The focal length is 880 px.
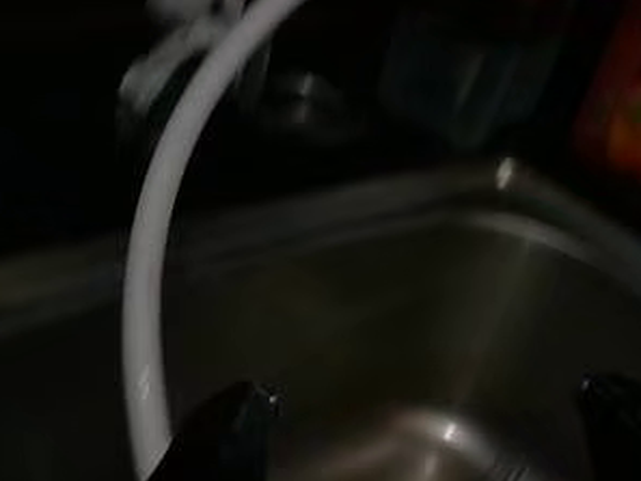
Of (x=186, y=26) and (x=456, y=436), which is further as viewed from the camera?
(x=456, y=436)

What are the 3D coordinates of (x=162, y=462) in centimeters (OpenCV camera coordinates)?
(-1.6, 2.2, 8.7)

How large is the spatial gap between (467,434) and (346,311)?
0.17m

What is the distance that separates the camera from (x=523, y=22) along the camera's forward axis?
56.5 centimetres

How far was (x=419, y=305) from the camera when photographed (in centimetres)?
60.9

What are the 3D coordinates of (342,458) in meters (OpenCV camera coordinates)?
(0.015, 0.156, 0.620)

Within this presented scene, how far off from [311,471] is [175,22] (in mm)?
323

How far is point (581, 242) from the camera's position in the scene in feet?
1.97

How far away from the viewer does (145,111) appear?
16.39 inches

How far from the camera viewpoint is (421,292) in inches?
23.76

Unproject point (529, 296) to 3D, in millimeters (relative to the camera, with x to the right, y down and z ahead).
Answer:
(147, 39, 612)

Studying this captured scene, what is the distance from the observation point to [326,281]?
1.749 ft

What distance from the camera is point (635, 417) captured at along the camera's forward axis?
0.09 m

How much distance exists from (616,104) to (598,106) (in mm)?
20

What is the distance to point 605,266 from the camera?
58.9 centimetres

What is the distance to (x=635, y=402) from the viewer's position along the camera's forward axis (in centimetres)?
9.2

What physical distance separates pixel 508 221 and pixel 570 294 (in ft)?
0.22

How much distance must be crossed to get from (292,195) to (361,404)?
19.7 cm

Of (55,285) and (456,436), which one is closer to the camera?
(55,285)

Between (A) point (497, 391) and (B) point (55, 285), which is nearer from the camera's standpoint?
(B) point (55, 285)

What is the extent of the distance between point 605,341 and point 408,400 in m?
0.15
